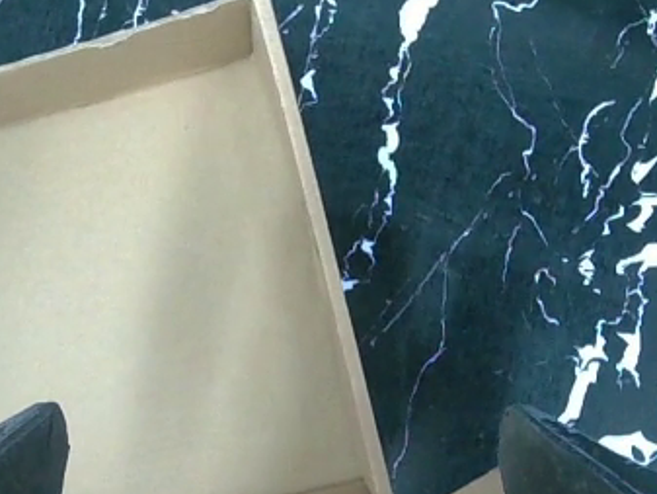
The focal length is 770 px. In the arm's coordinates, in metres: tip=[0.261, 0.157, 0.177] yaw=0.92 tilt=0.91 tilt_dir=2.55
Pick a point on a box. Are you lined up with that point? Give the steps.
Box: at (88, 229)
Spot straight below the gripper: (316, 383)
Gap right in the image ≈ -0.094 m
Gap up in the image ≈ 0.064 m
Image right, in the arm's axes = (cos(yaw), sin(yaw)) = (cos(0.92), sin(0.92)) = (0.606, 0.796)
Image up, in the arm's axes = (-sin(yaw), cos(yaw)) = (-0.796, 0.606)
Move = gap right * image right + gap up * image up = -0.094 * (0.606, 0.796) + 0.064 * (-0.796, 0.606) = (-0.108, -0.036) m
Goal = tip + move = (0.261, 0.157) + (-0.108, -0.036) = (0.153, 0.121) m
Length of the move = sqrt((-0.108)^2 + (-0.036)^2) = 0.114 m
Lined up (within 0.02 m)? 0.114 >= 0.02, so no
